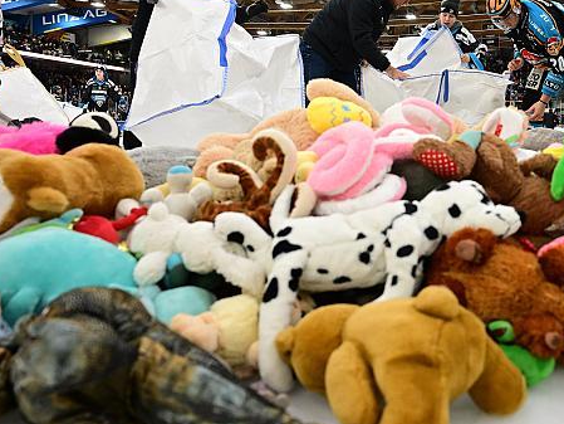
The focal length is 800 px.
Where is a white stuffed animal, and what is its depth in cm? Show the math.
Pixel: (353, 251)
Edges: (265, 286), (511, 208)
Span in pixels = √((511 - 265)² + (286 - 208)²) = 258 px
Real span ≈ 45.3 cm
Depth = focal length · real span / span in pixels = 800 · 45.3 / 258 = 140.5 cm
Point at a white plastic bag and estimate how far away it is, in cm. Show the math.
Pixel: (209, 73)
Edges: (137, 82), (299, 61)
Span in pixels = √((299 - 137)² + (82 - 61)²) = 163 px
Real span ≈ 75.6 cm
Depth = focal length · real span / span in pixels = 800 · 75.6 / 163 = 371.0 cm
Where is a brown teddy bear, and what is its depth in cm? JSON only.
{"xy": [526, 297], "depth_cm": 131.4}
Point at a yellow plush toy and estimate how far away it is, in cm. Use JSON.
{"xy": [40, 186], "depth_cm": 149.1}
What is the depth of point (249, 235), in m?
1.471
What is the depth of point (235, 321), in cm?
133.8
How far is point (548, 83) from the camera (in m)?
4.547
